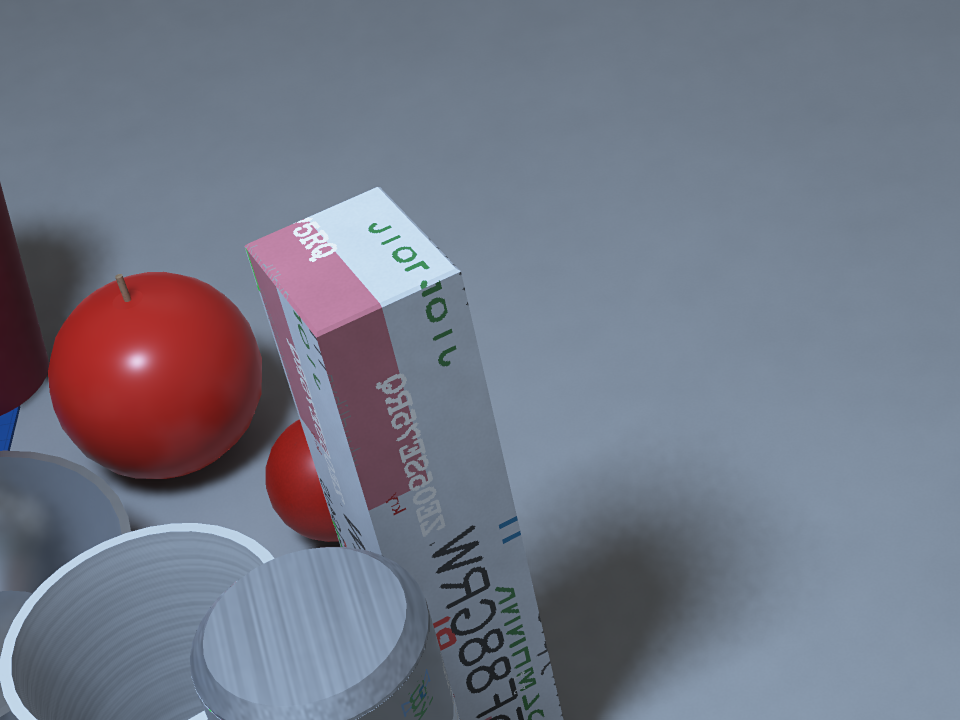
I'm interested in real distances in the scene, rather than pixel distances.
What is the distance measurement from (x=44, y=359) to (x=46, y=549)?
0.383 ft

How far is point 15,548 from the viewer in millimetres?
603

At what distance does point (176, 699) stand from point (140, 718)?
1.1 cm

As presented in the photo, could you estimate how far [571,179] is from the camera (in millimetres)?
740

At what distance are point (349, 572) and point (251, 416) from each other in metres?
0.236

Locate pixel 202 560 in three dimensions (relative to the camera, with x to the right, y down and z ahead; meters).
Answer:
(-0.073, 0.053, 0.477)

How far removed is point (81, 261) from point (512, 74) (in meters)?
0.209

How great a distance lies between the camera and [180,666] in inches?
19.60

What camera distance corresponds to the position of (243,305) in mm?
712

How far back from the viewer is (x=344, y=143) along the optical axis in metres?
0.792

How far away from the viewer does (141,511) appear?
62.9cm

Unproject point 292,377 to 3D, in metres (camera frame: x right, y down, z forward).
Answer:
(-0.046, 0.004, 0.446)

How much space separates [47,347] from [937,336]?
34.1 cm

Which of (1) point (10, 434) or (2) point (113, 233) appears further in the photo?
(2) point (113, 233)

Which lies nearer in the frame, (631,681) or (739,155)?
(631,681)

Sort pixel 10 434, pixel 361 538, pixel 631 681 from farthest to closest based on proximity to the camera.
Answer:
pixel 10 434, pixel 631 681, pixel 361 538

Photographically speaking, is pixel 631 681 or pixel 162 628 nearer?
pixel 162 628

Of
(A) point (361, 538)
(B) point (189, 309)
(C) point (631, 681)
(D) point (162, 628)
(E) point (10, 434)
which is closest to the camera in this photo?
(A) point (361, 538)

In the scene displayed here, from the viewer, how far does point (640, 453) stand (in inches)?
23.92

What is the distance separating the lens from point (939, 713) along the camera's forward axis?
0.505m

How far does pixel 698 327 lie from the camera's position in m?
0.653

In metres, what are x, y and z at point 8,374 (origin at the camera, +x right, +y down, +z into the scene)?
(-0.176, 0.005, 0.674)

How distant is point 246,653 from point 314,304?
0.079 meters
